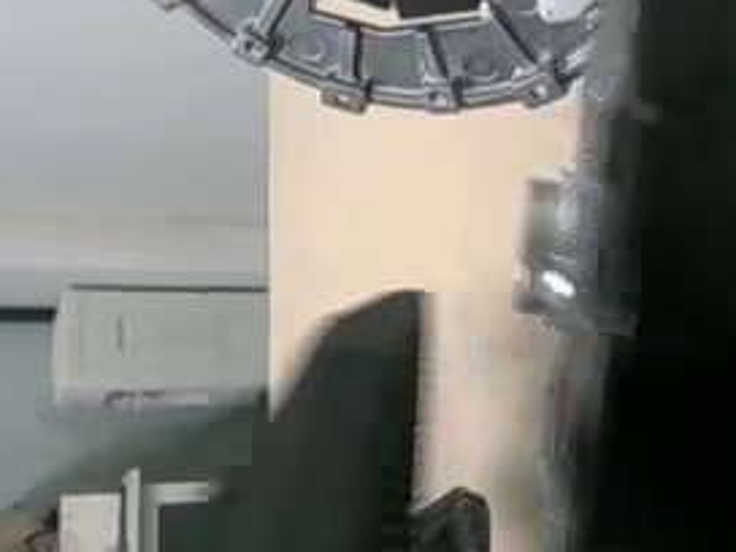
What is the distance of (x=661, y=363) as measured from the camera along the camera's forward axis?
0.076 metres

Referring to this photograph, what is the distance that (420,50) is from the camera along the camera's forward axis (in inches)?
6.62

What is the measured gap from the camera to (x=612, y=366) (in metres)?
0.077

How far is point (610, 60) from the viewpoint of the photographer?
0.079 metres

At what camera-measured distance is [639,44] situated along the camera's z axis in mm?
74

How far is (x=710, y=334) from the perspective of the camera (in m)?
0.074

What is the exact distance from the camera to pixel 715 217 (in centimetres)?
7.3
